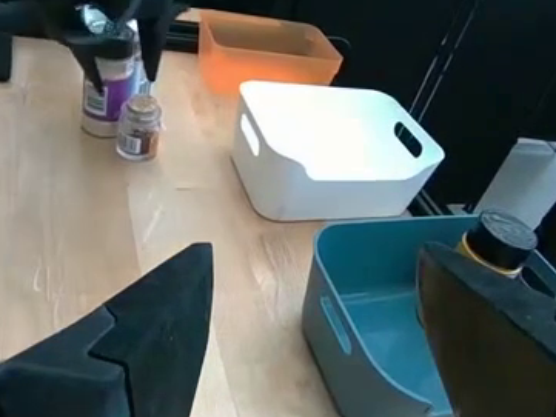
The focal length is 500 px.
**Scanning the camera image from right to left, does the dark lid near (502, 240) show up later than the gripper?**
no

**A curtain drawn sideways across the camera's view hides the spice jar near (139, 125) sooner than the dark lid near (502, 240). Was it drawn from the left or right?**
left

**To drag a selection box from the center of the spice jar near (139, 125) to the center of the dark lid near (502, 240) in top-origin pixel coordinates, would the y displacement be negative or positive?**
positive

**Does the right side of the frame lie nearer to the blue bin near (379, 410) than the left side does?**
yes

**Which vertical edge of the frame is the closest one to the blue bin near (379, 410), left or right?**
right

